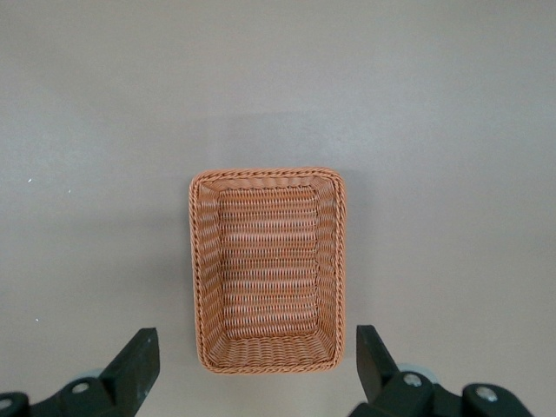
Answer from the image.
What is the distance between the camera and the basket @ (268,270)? 23.2 inches.
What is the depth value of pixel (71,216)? 22.7 inches.
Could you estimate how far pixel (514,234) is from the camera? 23.1 inches.
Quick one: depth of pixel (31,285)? 23.2 inches.
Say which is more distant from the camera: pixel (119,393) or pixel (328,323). Pixel (328,323).
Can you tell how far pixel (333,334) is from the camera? 22.4 inches.
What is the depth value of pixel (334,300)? 21.8 inches.
